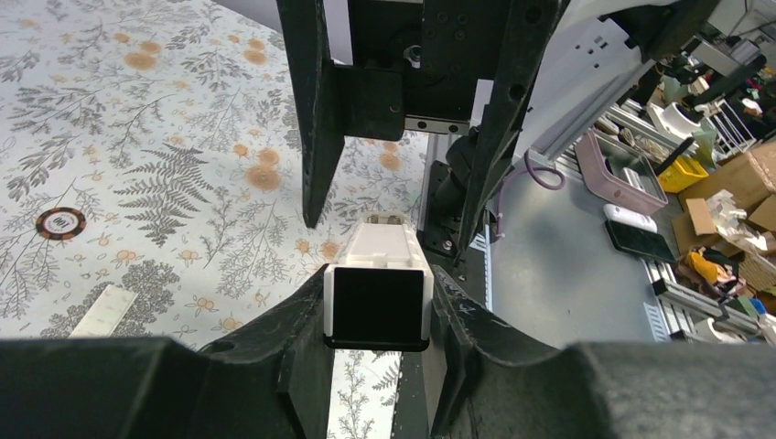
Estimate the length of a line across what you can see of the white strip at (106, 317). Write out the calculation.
Actual size ≈ 2.9 cm
Opposite edges: (91, 306), (116, 325)
Size in pixels = √((116 - 91)² + (325 - 306)²) = 31 px
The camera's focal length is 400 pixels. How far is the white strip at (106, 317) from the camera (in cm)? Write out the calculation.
Depth = focal length × actual size / size in pixels = 400 × 2.9 / 31 = 37.4 cm
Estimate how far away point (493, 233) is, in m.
0.663
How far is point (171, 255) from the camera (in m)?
0.429
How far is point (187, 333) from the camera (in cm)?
39.0
